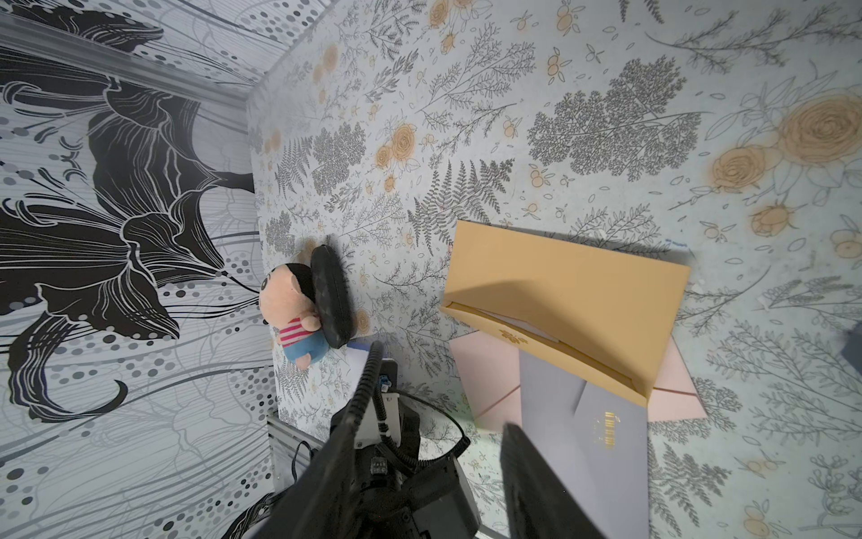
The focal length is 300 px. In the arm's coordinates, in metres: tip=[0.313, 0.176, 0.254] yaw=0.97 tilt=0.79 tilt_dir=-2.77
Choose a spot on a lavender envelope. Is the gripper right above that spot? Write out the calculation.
Lavender envelope: pixel (585, 427)
Where the gripper would land: (590, 321)
Gap right in the picture ≈ -0.002 m
Gap up in the picture ≈ -0.094 m
Picture right, in the arm's axes = (cos(yaw), sin(yaw)) = (cos(0.97), sin(0.97)) = (0.565, 0.825)
Picture up, in the arm's axes = (-sin(yaw), cos(yaw)) = (-0.825, 0.565)
Move = gap right · picture right + gap up · picture up = -0.002 · (0.565, 0.825) + (-0.094) · (-0.825, 0.565) = (0.076, -0.055) m
Target = tip + move = (0.313, 0.176) + (0.076, -0.055) = (0.389, 0.121) m
Length of the move = √(0.076² + (-0.055)²) = 0.094 m
Lined up (within 0.02 m)? 0.094 ≥ 0.02, so no
